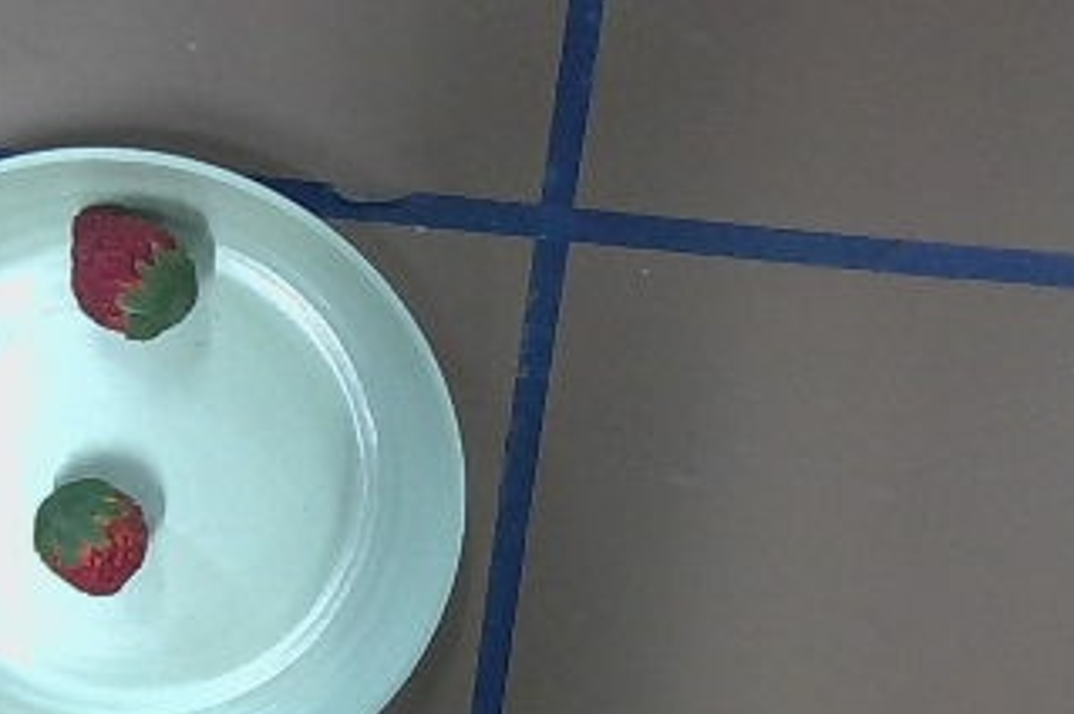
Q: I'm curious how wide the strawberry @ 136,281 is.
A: Somewhere near 0.032 m.
